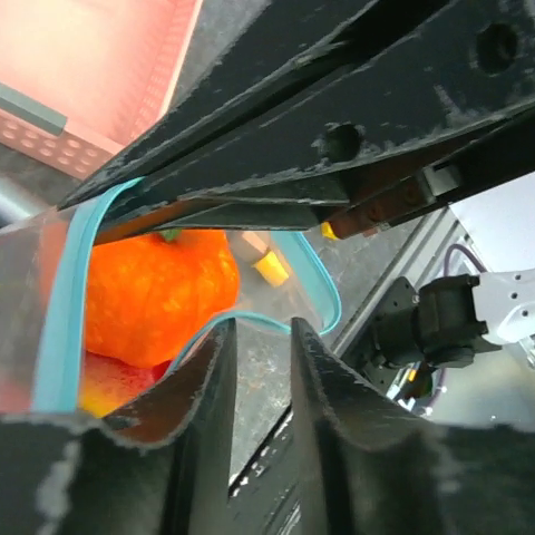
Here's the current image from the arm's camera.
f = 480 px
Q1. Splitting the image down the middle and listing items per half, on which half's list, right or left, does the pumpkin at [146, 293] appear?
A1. left

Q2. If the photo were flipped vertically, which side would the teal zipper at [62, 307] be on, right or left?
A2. left

